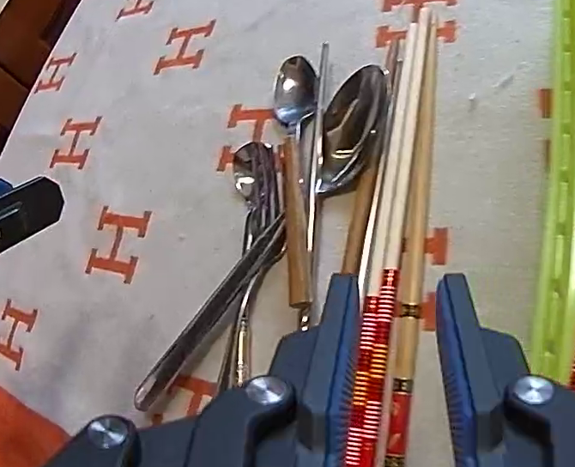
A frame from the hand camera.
> Am I right that pixel (223, 60) is closer to the camera than pixel (437, 62), or not?
[A] Yes
[B] No
[B] No
> Of pixel (273, 312) and pixel (346, 314), which is a longer way from the camera?
[A] pixel (273, 312)
[B] pixel (346, 314)
[A] pixel (273, 312)
> How far away from the viewer does pixel (459, 209) sit?
[A] 21.9 cm
[B] 30.9 cm
[A] 21.9 cm
> How far back from the lens is pixel (254, 253)?
[A] 43.2 cm
[B] 25.6 cm
[C] 9.0 cm
[D] 15.1 cm
[B] 25.6 cm
> Can you tell if pixel (67, 404) is more than 20 cm away from the camera?
[A] No
[B] Yes
[B] Yes
> distance from pixel (67, 404) to pixel (459, 209)?
[A] 129.4 cm
[B] 74.6 cm
[C] 24.8 cm
[D] 43.0 cm
[C] 24.8 cm
> Length of the straight line joining pixel (346, 314) and pixel (223, 60)?
[A] 54.9 cm
[B] 26.5 cm
[B] 26.5 cm
